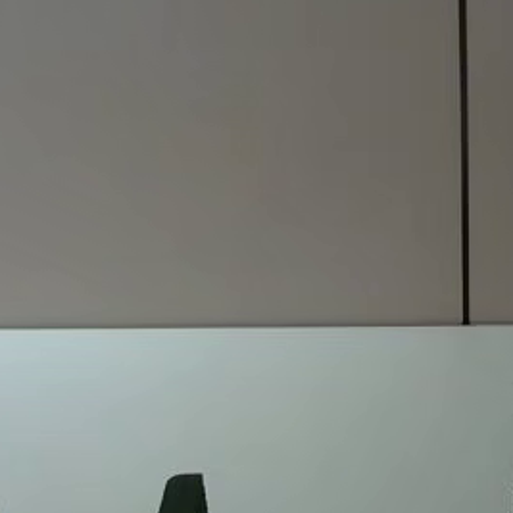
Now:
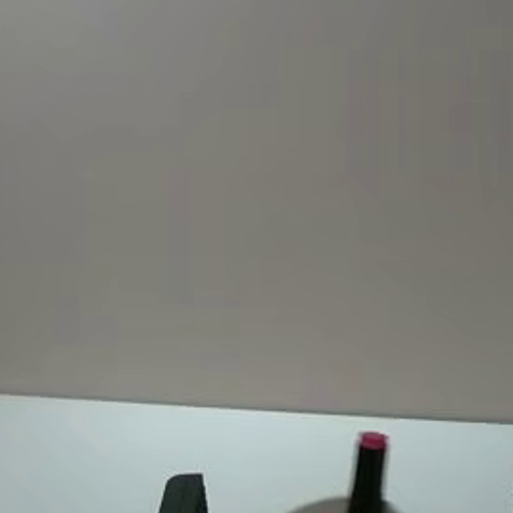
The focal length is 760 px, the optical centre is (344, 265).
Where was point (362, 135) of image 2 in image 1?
[14, 6]
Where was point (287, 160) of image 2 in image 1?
out of view
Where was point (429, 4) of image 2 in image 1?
out of view
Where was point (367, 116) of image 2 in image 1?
out of view
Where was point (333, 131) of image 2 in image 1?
out of view
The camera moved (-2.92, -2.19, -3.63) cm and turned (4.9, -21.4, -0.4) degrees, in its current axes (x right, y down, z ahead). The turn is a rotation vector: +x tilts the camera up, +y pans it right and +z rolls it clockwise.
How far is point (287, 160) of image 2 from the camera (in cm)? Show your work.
Same point in image 1: out of view, so can't triangulate
Depth by eye ~ 57.5 cm
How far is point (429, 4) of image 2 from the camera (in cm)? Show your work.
Same point in image 1: out of view, so can't triangulate
Depth by eye ~ 47.3 cm
